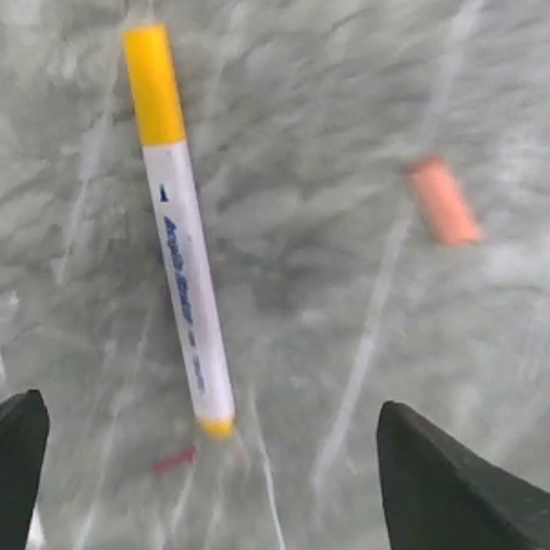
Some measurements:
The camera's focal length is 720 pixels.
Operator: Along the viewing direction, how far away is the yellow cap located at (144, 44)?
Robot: approximately 186 mm
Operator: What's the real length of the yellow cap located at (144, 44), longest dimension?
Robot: approximately 30 mm
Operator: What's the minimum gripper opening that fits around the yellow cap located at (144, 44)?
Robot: approximately 12 mm
